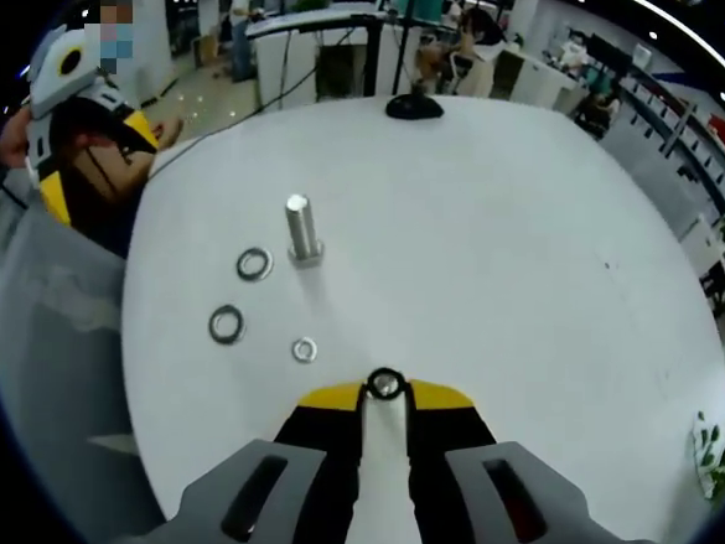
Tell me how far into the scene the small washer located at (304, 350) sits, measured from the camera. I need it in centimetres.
19.3cm.
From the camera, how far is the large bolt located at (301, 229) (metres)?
0.196m.
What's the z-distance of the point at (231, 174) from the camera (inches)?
11.8in.
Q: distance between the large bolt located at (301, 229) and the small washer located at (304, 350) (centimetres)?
9.2cm.
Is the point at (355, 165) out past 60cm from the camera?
Nope.
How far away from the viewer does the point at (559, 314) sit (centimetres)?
21.6cm.
